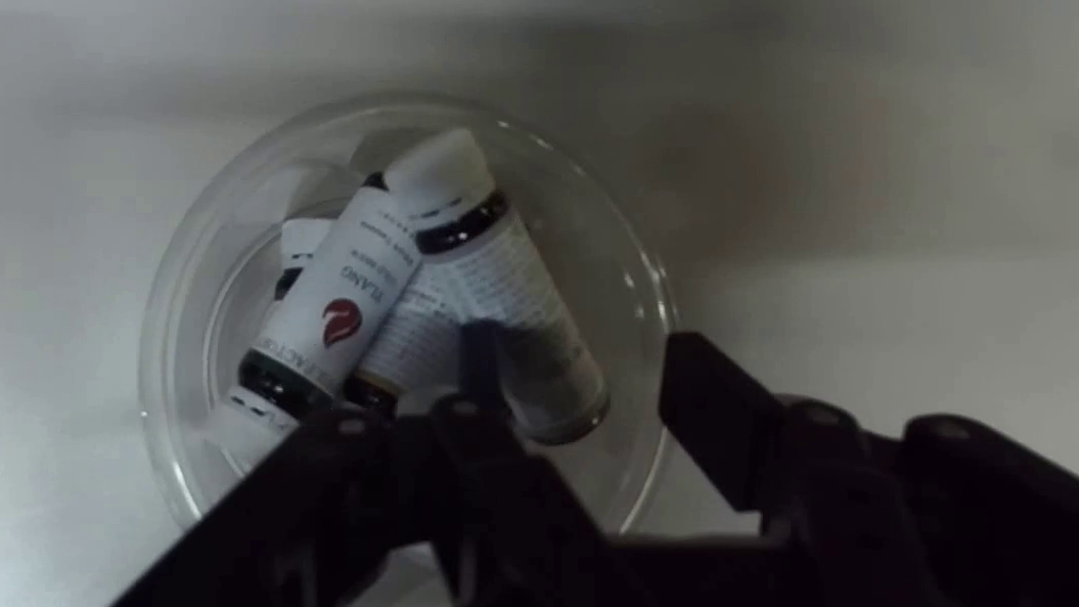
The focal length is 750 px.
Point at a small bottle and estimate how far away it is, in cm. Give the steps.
Location: (321, 326)
Edge pixels: (273, 405), (395, 208)
Size in the image = sqrt((395 - 273)^2 + (405 - 208)^2) = 232 px
True size: about 5.1 cm
Distance from the camera = focal length * true size / size in the image = 750 * 5.1 / 232 = 16.5 cm
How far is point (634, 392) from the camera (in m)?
0.245
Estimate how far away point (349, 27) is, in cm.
23.6
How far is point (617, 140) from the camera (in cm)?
26.1
